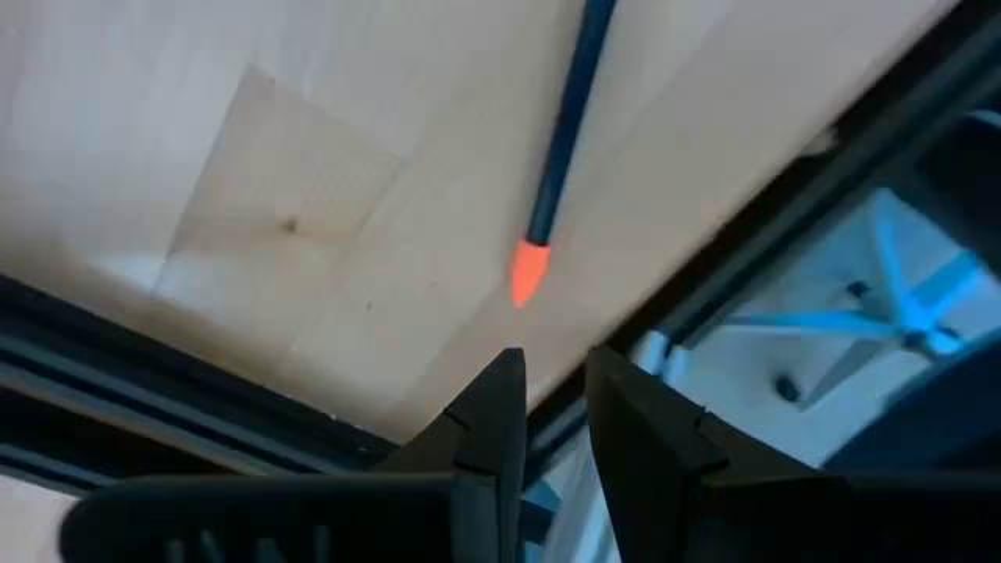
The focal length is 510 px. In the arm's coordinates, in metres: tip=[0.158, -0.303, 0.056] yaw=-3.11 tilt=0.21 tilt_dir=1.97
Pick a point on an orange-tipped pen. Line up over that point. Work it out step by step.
Orange-tipped pen: at (529, 255)
Going straight down, the gripper lands at: (522, 246)
Gap right in the picture ≈ 0.003 m
Gap up in the picture ≈ -0.004 m
Picture right, in the arm's axes = (cos(yaw), sin(yaw)) = (cos(-3.11), sin(-3.11)) = (-1.000, -0.032)
Picture up, in the arm's axes = (-sin(yaw), cos(yaw)) = (0.032, -1.000)
Move = gap right · picture right + gap up · picture up = 0.003 · (-1.000, -0.032) + (-0.004) · (0.032, -1.000) = (-0.003, 0.004) m
New position = tip + move = (0.158, -0.303) + (-0.003, 0.004) = (0.155, -0.299) m
Distance to move = √((-0.003)² + 0.004²) = 0.005 m
Lined up already (within 0.02 m)? 0.005 < 0.02, so yes
